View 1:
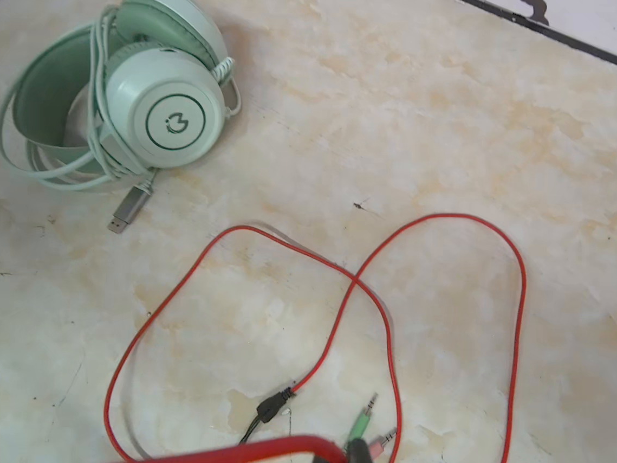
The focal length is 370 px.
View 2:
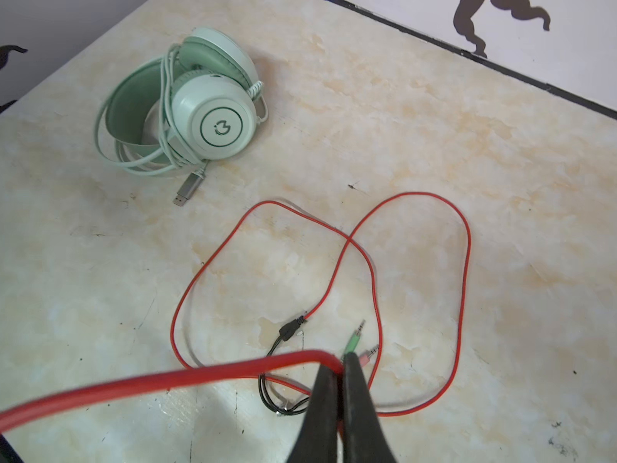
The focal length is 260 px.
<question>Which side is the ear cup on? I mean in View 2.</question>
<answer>left</answer>
